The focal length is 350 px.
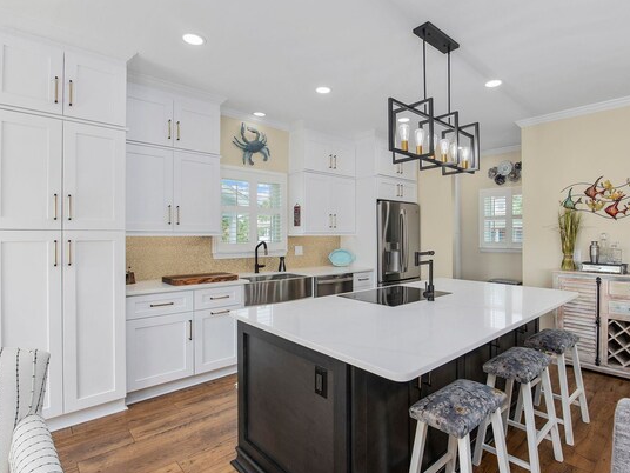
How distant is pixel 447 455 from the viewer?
164 cm

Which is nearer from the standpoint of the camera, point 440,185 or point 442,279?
point 442,279

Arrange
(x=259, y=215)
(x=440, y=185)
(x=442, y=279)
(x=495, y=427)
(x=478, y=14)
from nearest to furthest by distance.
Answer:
1. (x=495, y=427)
2. (x=478, y=14)
3. (x=442, y=279)
4. (x=259, y=215)
5. (x=440, y=185)

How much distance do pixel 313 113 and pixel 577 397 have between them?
11.2 feet

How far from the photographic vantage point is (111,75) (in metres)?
2.66

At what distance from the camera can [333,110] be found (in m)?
3.76

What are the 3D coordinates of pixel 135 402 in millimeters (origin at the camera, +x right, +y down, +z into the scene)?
(-1410, 1319, 2870)

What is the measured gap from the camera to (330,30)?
2303 mm

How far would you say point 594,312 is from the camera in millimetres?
3196

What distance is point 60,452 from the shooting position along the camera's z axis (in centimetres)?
222

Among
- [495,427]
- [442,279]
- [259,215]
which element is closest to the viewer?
[495,427]

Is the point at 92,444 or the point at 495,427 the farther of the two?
the point at 92,444

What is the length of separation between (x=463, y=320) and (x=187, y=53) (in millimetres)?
2584

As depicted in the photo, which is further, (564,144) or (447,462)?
(564,144)

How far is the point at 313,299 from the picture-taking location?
2.40 m

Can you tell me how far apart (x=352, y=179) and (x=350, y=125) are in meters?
0.76

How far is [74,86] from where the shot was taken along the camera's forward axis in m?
2.53

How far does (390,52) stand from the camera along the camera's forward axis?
2.55m

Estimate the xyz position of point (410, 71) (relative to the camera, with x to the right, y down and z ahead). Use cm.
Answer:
(78, -133, 284)

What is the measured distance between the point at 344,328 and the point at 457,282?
178cm

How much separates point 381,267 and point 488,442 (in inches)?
100

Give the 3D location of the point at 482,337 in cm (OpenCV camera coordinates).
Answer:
(72, 43, 148)

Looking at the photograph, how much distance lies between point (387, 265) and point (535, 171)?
6.66 feet
